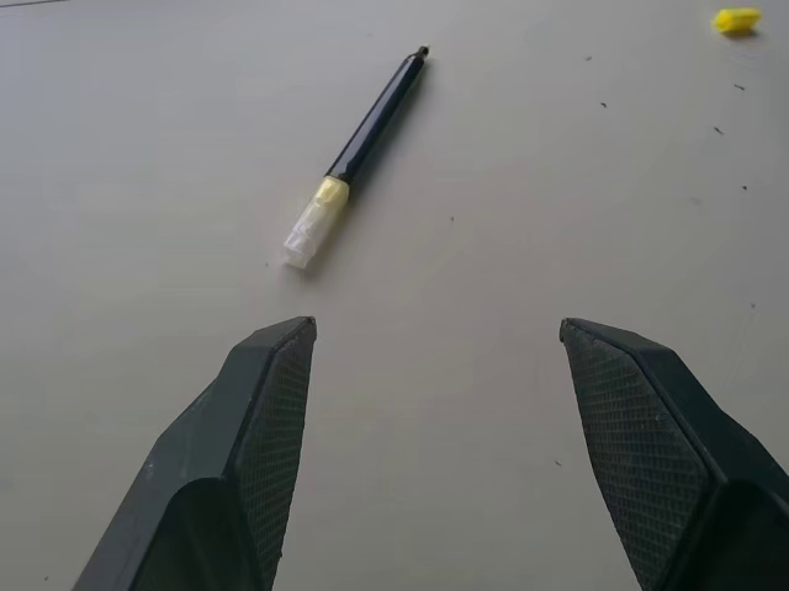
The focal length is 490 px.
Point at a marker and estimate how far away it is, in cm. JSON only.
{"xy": [318, 216], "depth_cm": 18.1}
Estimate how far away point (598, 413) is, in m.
0.086
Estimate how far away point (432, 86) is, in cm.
22.8
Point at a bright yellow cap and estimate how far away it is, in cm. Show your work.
Pixel: (732, 19)
Opposite edges: (713, 20), (758, 20)
Size in the image = 758 - 713 = 45 px
Actual size ~ 2.5 cm
Depth = focal length * actual size / size in the image = 490 * 2.5 / 45 = 27.2 cm
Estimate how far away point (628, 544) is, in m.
0.075
